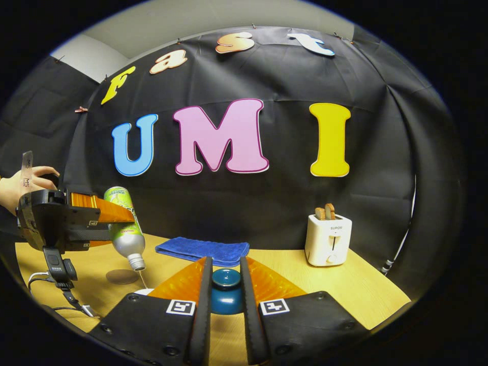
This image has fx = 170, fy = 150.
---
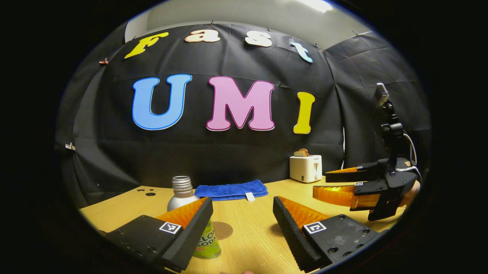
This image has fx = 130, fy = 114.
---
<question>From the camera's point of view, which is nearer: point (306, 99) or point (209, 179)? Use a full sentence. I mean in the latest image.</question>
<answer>Of the two, point (306, 99) and point (209, 179), the one nearest the camera is point (209, 179).</answer>
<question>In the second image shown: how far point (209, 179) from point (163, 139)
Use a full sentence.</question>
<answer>From point (209, 179) to point (163, 139) it is 28.6 cm.</answer>
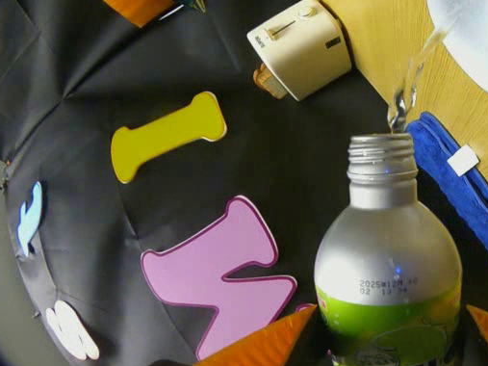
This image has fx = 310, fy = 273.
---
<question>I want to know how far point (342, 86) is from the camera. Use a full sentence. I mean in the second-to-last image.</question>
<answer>From the lens, point (342, 86) is about 58.7 cm away.</answer>
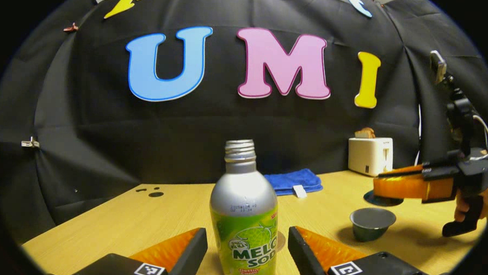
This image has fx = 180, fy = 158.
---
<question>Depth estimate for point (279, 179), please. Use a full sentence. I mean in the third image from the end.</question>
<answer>The z-distance from the camera to point (279, 179) is 60.9 cm.</answer>
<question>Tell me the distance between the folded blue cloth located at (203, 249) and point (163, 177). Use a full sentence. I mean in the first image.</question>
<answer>Measured point to point, the folded blue cloth located at (203, 249) and point (163, 177) are 39.3 cm apart.</answer>
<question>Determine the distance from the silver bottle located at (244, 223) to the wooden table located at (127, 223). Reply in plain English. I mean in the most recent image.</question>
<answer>Straight-line distance, the silver bottle located at (244, 223) to the wooden table located at (127, 223): 33.9 cm.</answer>
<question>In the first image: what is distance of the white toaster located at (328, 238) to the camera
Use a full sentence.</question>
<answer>Looking through the camera, the white toaster located at (328, 238) is about 37.6 cm away.</answer>
